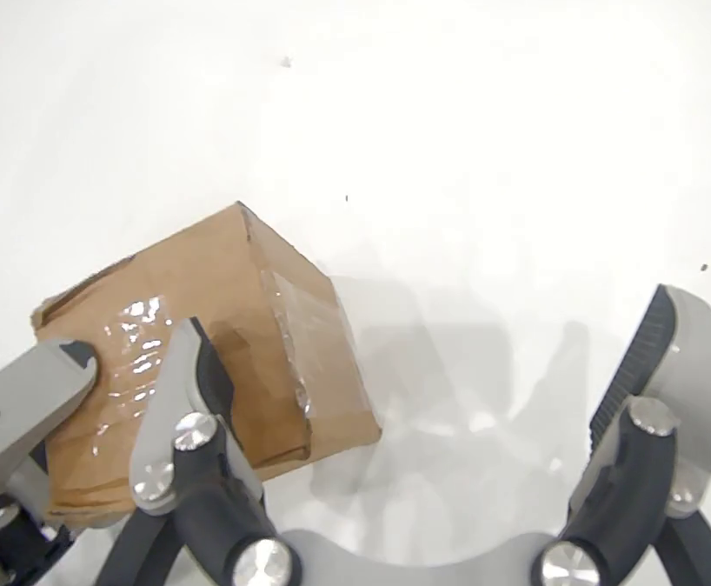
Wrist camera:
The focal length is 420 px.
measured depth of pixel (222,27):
28.6 centimetres
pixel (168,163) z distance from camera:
26.5 centimetres
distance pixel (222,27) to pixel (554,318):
28.4 centimetres
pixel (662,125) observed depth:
18.6 centimetres
